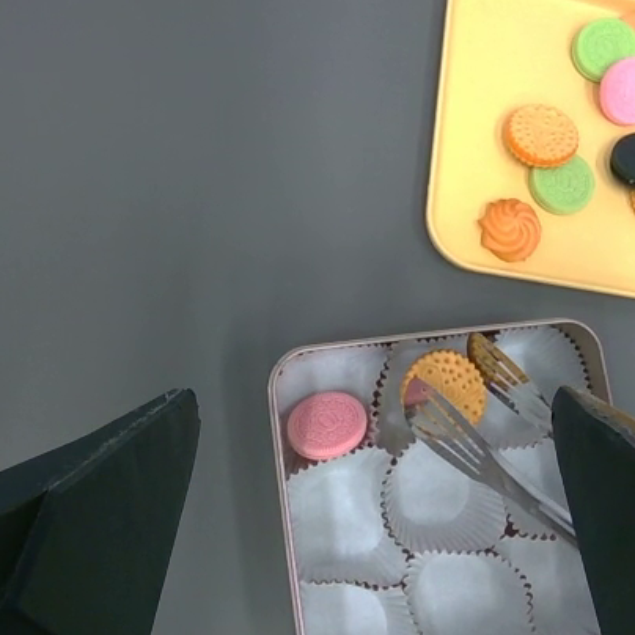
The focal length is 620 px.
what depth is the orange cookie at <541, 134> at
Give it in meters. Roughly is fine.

0.39 meters

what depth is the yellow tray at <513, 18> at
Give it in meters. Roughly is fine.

0.42 meters

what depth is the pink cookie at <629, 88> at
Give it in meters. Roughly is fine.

0.41 meters

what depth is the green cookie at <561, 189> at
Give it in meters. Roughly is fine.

0.40 meters

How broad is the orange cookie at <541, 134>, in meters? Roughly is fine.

0.05 meters

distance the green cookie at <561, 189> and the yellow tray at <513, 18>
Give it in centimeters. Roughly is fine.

13 centimeters

